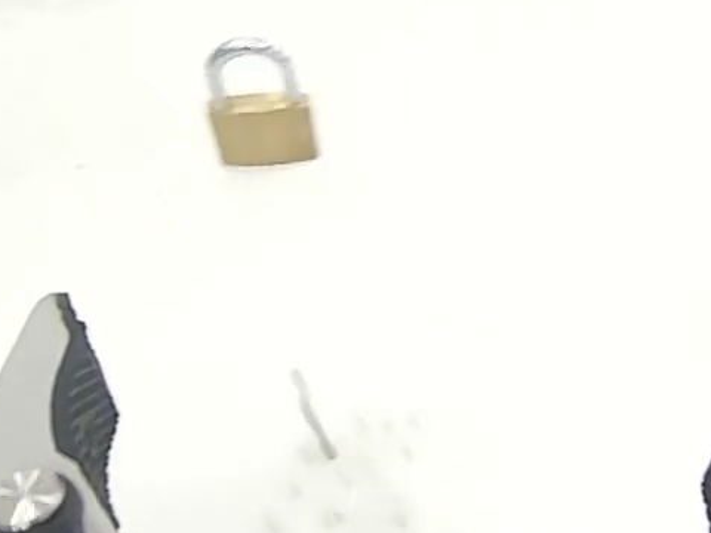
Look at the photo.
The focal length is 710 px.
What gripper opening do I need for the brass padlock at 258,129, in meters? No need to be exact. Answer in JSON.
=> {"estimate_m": 0.04}
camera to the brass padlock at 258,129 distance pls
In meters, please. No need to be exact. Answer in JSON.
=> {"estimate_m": 0.30}
